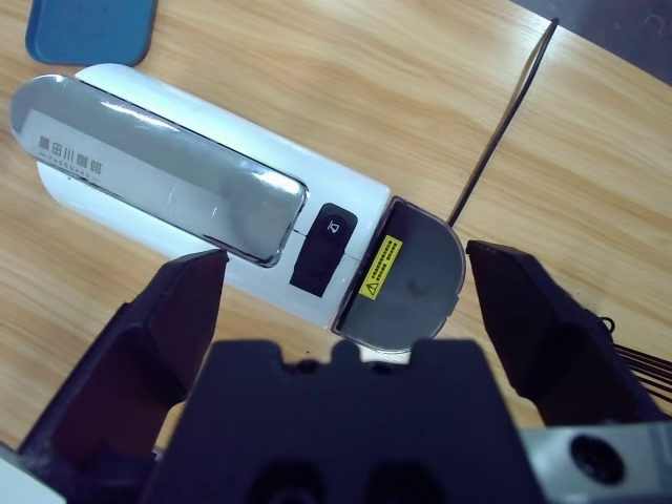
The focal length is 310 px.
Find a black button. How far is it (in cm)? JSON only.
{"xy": [323, 247], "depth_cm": 16.2}
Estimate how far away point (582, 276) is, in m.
0.379
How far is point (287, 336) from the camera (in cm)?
38.7
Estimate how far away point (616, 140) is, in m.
0.371
